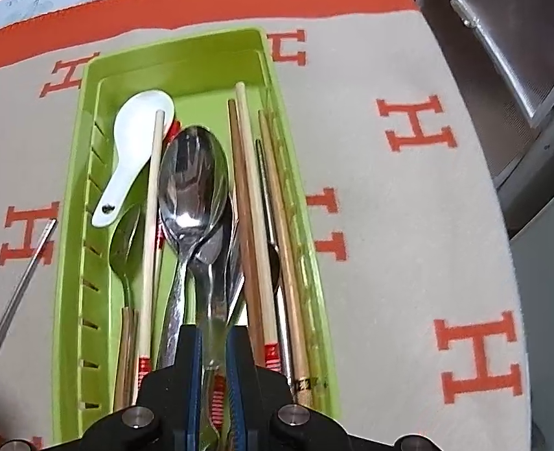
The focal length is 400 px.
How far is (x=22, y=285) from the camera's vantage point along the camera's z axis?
0.682ft

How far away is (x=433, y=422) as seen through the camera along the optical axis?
172 mm

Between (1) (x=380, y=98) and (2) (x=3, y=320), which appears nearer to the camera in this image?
(2) (x=3, y=320)

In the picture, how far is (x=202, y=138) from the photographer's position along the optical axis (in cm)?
21.1

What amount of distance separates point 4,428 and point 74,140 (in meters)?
0.18

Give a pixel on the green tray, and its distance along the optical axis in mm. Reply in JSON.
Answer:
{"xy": [89, 135], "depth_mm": 211}

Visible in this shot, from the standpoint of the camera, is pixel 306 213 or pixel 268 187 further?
pixel 268 187

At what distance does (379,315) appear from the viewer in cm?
19.9

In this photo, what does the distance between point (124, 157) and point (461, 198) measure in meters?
0.21

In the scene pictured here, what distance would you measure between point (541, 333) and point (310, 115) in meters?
0.61

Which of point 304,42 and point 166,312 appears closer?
point 166,312

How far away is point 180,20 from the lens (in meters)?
0.31

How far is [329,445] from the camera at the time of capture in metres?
0.07

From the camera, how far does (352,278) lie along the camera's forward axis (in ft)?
0.68

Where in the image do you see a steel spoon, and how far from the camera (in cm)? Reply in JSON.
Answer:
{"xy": [195, 186], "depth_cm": 20.6}

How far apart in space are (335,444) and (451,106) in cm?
24.6

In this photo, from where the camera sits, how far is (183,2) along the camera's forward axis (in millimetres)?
323

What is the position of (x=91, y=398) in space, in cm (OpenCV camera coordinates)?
(-8.7, 8.3, 16.3)

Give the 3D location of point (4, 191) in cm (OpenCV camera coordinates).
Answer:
(-19.7, -2.7, 24.0)
